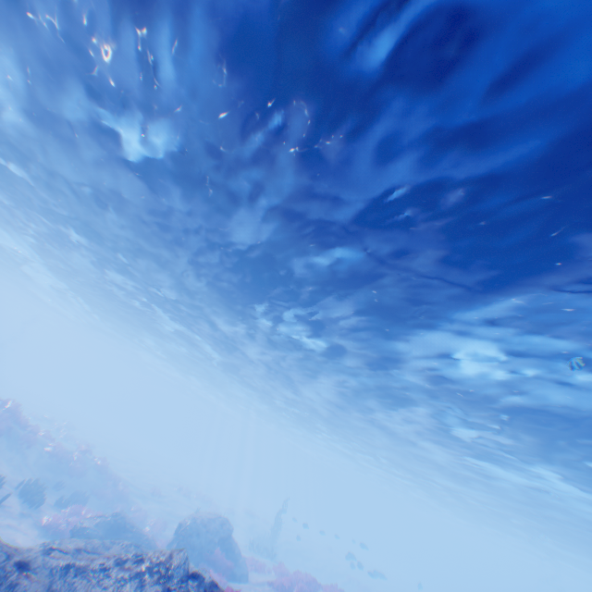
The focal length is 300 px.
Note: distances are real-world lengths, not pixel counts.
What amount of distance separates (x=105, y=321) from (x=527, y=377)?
44840mm

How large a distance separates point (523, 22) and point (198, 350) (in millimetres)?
31087

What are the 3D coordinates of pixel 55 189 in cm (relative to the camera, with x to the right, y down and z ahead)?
(-1183, -527, 1459)

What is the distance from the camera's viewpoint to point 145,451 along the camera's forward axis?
4881cm

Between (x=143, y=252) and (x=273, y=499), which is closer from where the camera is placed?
(x=143, y=252)

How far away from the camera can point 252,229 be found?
1077cm

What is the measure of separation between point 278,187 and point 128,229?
1015cm

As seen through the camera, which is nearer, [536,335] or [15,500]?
[536,335]

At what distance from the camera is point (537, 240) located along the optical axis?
675cm

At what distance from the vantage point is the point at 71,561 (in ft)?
19.7

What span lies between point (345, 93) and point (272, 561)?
3401 cm

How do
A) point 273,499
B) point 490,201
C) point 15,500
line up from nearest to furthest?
1. point 490,201
2. point 15,500
3. point 273,499

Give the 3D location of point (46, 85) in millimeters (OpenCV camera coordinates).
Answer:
(-7738, -6532, 9188)

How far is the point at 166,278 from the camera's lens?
59.6 feet

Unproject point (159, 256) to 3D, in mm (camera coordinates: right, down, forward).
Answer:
(-7364, -2122, 15977)

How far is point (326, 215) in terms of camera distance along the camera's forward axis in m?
8.78

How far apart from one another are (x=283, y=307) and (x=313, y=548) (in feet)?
139

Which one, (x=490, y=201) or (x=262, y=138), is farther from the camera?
(x=262, y=138)

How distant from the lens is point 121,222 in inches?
574

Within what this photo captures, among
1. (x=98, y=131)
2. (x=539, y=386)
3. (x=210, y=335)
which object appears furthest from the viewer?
(x=210, y=335)

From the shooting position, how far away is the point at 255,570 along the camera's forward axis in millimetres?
20156

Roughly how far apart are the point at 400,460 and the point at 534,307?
3133 cm

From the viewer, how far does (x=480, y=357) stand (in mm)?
11312
